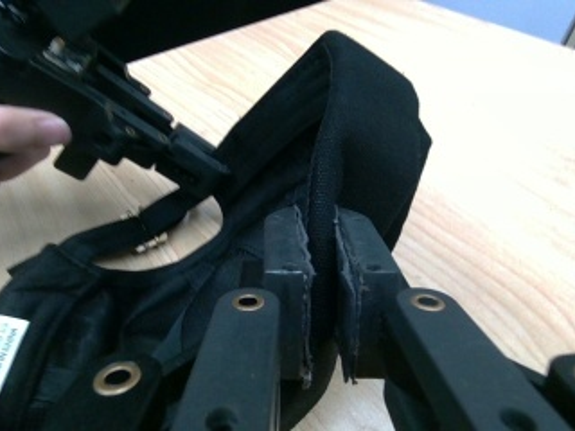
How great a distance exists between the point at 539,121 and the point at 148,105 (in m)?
0.324

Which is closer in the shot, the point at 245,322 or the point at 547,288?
the point at 245,322

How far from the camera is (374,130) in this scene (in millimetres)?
129

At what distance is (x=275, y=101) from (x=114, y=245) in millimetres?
134

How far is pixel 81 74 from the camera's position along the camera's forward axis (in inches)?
7.36

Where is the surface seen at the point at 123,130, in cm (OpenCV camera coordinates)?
(-8.1, -4.2, 19.0)

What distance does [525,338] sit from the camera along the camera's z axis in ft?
0.667

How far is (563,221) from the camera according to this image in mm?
260

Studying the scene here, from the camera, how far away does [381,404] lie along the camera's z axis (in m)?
0.182

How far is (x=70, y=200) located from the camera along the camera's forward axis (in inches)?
10.93

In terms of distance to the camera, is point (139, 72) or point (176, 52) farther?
point (176, 52)

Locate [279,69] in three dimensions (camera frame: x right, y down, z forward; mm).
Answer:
(-9, -155, 413)

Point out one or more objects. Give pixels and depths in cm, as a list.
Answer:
- small metal buckle [146,245]: 24.7 cm
- strap [160,216]: 25.4 cm

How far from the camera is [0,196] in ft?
0.923

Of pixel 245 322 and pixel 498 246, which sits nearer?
pixel 245 322

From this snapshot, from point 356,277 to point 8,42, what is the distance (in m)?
0.172

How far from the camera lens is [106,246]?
0.238 m

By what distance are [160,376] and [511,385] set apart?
48 mm
